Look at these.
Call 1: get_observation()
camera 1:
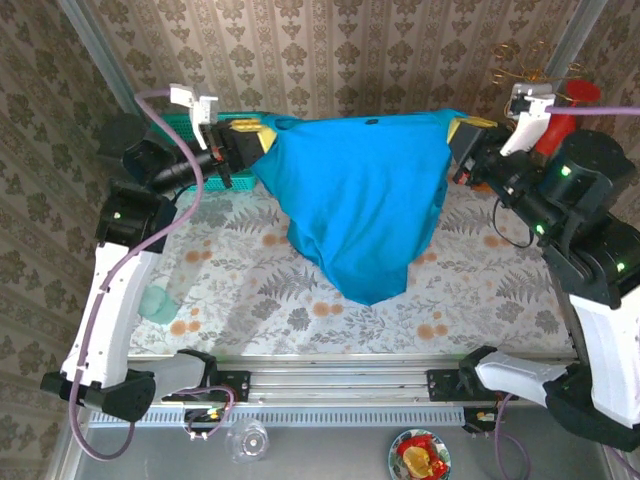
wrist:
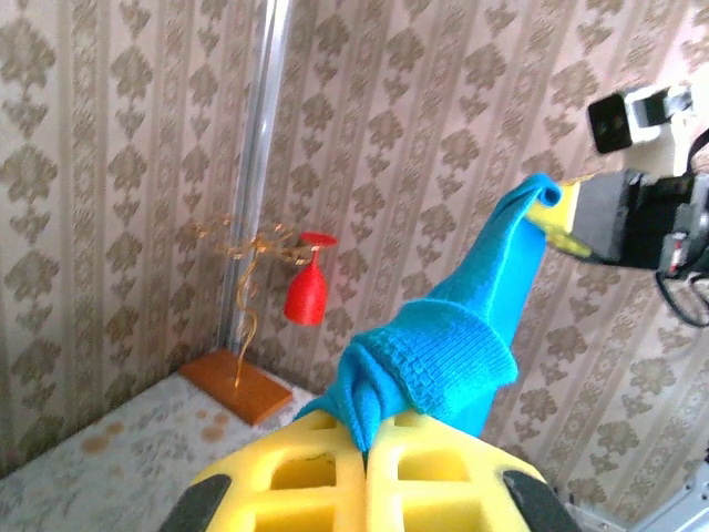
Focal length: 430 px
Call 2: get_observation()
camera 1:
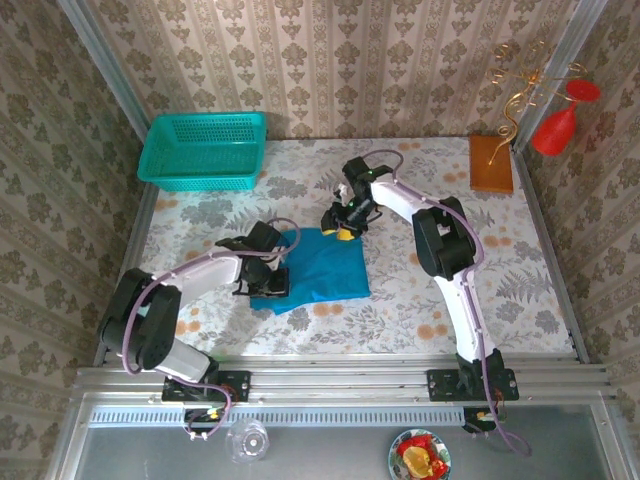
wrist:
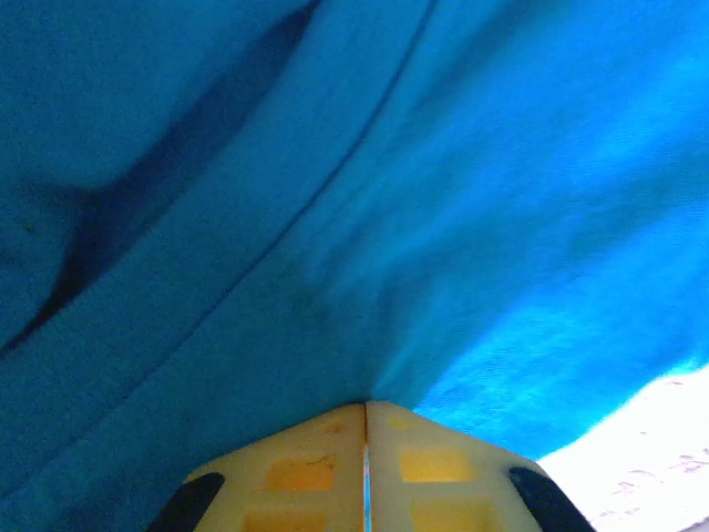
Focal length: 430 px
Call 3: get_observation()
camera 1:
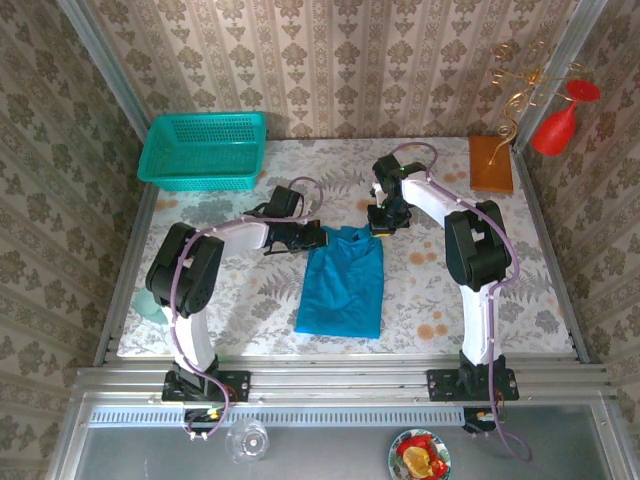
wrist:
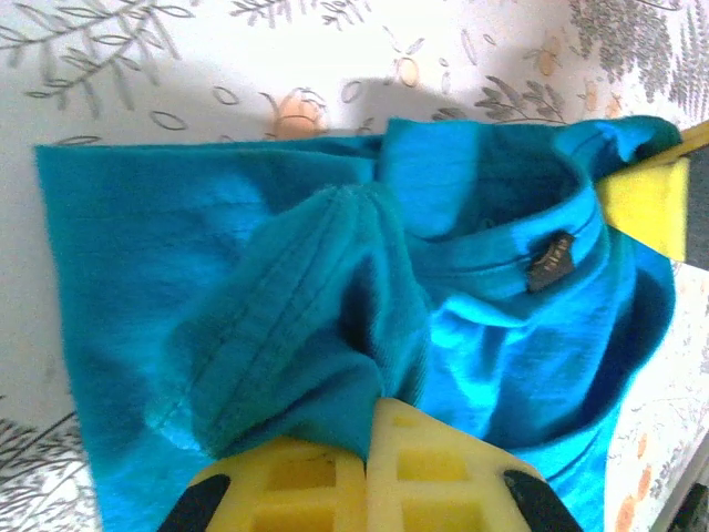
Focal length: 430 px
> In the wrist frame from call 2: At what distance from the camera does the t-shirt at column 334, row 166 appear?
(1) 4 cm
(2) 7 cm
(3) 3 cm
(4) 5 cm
(2) 7 cm
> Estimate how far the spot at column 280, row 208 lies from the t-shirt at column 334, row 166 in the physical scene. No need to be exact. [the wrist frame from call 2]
1 cm
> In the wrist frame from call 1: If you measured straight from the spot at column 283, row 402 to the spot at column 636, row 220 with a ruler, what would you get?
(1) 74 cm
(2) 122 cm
(1) 74 cm
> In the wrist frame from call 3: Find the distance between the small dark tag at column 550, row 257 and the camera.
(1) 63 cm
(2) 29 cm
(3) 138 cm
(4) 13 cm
(4) 13 cm
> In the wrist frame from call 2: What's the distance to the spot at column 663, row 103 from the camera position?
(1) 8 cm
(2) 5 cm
(1) 8 cm
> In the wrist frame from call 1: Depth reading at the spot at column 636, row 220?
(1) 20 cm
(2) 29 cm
(2) 29 cm
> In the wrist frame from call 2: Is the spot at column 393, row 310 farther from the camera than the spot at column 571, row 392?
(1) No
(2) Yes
(1) No
